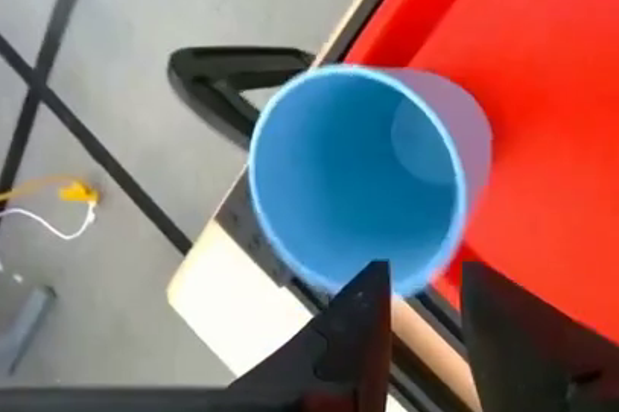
(1) How far does the small bright blue plastic cup at pixel (x=358, y=175) sit from the gripper fingertips, in mm? No need to be exact.
Solution: 139 millimetres
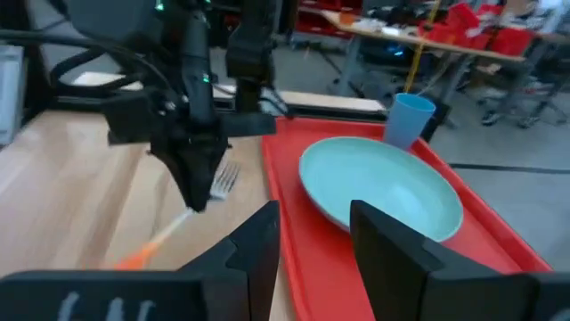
(2) How far does the tines at pixel (x=227, y=179) sit from the gripper fingertips, in mm? No need to be exact.
Solution: 338 millimetres
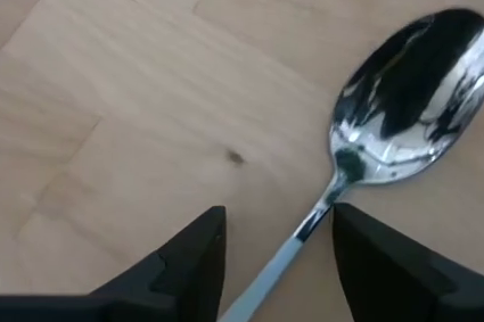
(3) How far does the spoon at pixel (x=419, y=79) sit from the gripper fingertips, in mm? No need to be exact.
Solution: 55 millimetres
